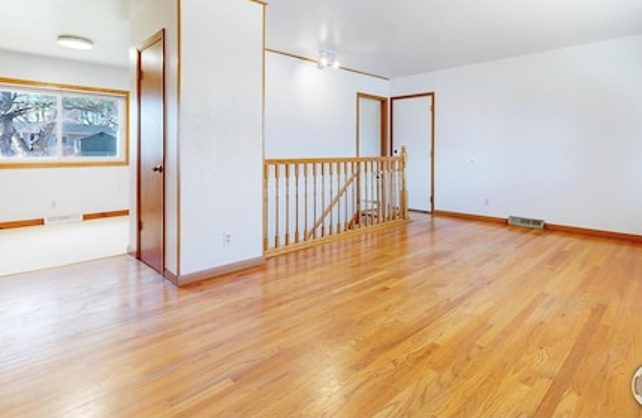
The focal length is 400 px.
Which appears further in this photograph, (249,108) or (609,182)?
(609,182)

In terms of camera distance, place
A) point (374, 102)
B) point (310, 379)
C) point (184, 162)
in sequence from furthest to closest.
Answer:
point (374, 102) → point (184, 162) → point (310, 379)

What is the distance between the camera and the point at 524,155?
5.59 metres

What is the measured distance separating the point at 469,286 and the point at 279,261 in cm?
179

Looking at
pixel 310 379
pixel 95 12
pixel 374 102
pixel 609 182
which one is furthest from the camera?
pixel 374 102

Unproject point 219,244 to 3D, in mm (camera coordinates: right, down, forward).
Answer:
(-882, 307, 3534)

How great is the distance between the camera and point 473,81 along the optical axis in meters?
6.08

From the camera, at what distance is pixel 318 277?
11.2 feet

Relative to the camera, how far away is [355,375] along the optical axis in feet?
6.29

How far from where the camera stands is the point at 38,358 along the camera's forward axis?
2140mm

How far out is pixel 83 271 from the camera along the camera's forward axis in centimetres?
366

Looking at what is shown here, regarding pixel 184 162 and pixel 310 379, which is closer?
pixel 310 379

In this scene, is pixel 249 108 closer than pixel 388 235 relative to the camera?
Yes

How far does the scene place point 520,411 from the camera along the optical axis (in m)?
1.62

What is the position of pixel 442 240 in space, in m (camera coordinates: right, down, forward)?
(1.48, 0.37, 4.79)

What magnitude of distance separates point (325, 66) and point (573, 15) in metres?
3.29

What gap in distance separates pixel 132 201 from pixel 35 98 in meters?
3.14

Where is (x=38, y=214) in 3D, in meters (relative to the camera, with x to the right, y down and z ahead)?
(-4.04, 0.07, 5.88)

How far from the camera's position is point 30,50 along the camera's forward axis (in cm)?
541

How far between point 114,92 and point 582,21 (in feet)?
21.5

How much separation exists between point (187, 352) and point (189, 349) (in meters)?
0.03

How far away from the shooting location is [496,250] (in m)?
4.25

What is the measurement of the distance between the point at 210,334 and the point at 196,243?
1140 millimetres
